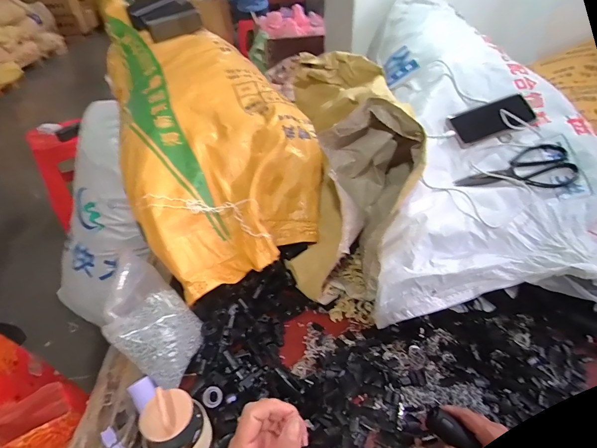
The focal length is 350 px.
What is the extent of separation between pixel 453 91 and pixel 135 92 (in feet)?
2.340

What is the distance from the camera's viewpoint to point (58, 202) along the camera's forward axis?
1.763 m

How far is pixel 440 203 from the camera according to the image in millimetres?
618

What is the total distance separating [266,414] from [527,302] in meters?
0.541

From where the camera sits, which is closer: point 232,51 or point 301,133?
point 301,133

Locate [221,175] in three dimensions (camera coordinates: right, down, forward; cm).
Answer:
(-14.9, -9.3, 67.8)

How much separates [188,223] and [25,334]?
1.282m

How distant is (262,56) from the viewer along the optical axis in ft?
5.472

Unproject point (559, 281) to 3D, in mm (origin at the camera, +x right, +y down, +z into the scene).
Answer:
(418, 92, 559)

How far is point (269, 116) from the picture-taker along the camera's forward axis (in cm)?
71.4

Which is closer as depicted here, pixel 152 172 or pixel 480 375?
pixel 480 375

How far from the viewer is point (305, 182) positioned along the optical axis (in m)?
0.683

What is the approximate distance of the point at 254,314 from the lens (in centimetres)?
63.6

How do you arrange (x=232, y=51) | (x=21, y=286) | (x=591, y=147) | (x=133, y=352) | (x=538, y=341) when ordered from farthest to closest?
(x=21, y=286) → (x=232, y=51) → (x=591, y=147) → (x=538, y=341) → (x=133, y=352)

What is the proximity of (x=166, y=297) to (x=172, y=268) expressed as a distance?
2.16 inches

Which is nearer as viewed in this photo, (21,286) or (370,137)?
(370,137)

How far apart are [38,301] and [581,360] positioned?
5.953ft

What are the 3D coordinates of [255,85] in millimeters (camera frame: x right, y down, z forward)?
(-96, -313, 788)

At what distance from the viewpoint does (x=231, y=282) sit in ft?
2.037

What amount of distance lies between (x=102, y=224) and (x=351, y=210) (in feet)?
3.047

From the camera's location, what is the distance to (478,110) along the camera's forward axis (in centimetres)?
70.9

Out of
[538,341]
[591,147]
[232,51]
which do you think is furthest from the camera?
[232,51]

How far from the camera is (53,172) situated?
1673mm
